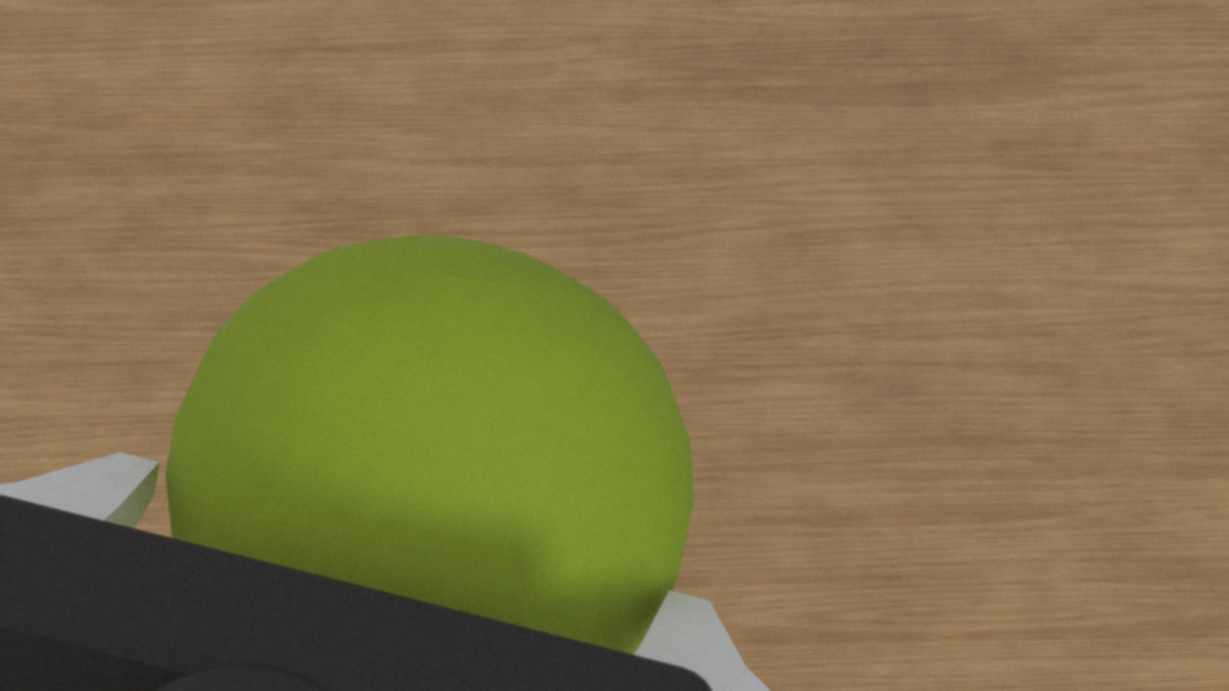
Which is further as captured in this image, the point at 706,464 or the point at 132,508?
the point at 706,464

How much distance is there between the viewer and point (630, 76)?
2.990m

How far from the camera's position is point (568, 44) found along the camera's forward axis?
3016 millimetres

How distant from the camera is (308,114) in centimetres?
295.5

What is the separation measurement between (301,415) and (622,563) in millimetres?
52

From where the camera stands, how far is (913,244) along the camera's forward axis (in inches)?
112.58

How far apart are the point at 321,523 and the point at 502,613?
0.030 metres

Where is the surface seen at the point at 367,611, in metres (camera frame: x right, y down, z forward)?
(-0.034, 0.037, 0.759)

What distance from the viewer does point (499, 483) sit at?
2.622 ft

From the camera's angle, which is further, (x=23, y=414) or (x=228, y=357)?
(x=23, y=414)

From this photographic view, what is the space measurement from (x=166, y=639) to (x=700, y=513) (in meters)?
1.929

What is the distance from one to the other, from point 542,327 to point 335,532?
0.044m

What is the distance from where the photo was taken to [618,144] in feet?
9.627

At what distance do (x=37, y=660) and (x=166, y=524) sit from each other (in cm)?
191.7

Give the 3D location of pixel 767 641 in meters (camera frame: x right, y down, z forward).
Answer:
(0.072, 0.139, 2.584)

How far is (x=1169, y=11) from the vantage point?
10.014 feet

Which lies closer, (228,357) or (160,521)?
(228,357)

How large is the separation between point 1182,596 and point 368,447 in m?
1.845

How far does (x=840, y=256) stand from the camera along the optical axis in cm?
284.9

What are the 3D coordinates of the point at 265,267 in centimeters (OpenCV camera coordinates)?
(-17.9, -4.0, 283.5)

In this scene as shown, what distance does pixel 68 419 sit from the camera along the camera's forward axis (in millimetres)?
2722
